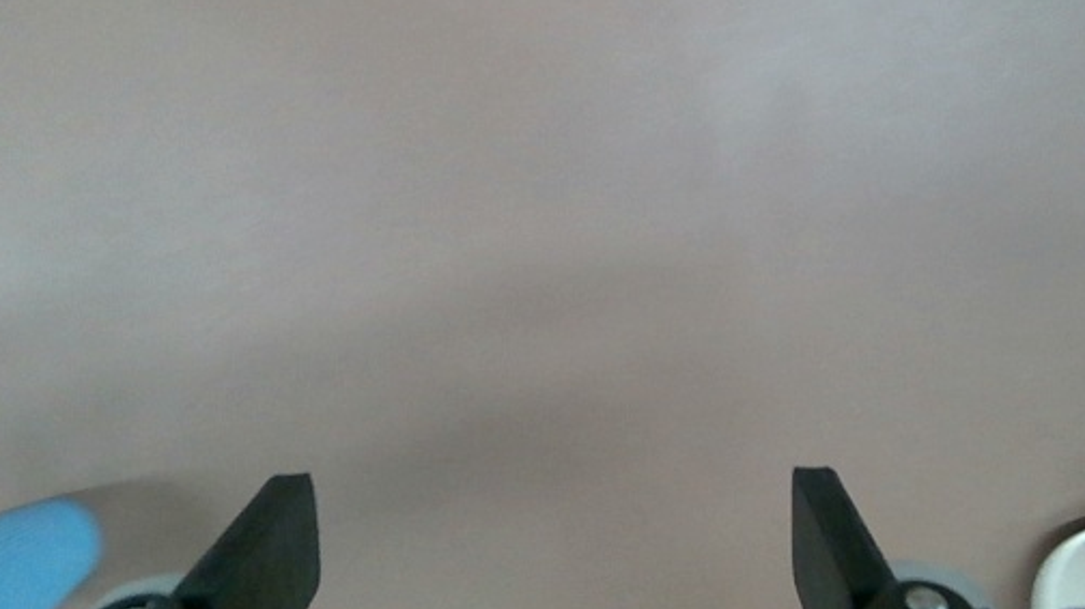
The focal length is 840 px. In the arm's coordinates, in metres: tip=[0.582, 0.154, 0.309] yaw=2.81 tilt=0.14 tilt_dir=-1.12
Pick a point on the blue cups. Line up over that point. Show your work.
Blue cups: pixel (1, 571)
Where the gripper would land: (643, 279)
Gap right in the image ≈ -0.339 m
Gap up in the image ≈ -0.145 m
Image right, in the arm's axes = (cos(yaw), sin(yaw)) = (cos(2.81), sin(2.81)) = (-0.946, 0.326)
Image up, in the arm's axes = (-sin(yaw), cos(yaw)) = (-0.326, -0.946)
Move = gap right × image right + gap up × image up = -0.339 × (-0.946, 0.326) + (-0.145) × (-0.326, -0.946) = (0.368, 0.027) m
New position = tip + move = (0.582, 0.154) + (0.368, 0.027) = (0.950, 0.181) m
Length of the move = √(0.368² + 0.027²) = 0.369 m
Already lined up (within 0.02 m)? 0.369 ≥ 0.02, so no
